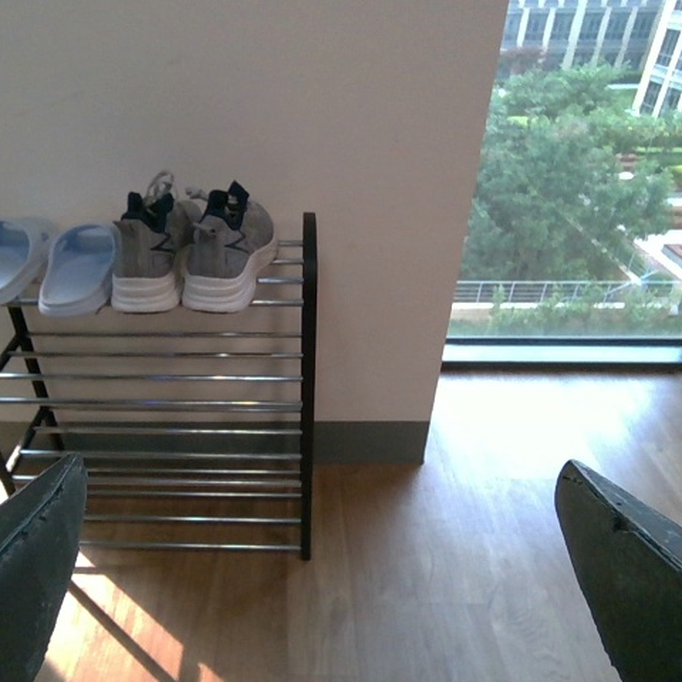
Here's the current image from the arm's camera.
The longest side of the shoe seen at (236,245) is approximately 5.8 inches.
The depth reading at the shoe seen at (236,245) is 26.0 inches.
